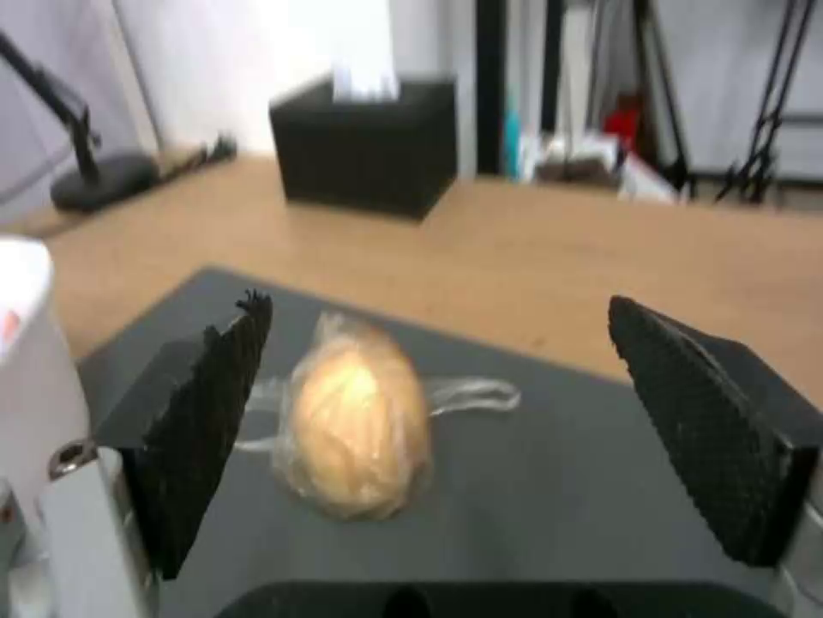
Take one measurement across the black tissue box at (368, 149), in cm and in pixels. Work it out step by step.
Physical span ~ 21.0 cm
Edges: (276, 148), (455, 150)
Span in the image = sqrt((455 - 276)**2 + (150 - 148)**2) = 179 px
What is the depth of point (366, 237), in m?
0.397
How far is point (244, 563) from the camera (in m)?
0.200
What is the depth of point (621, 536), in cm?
19.0
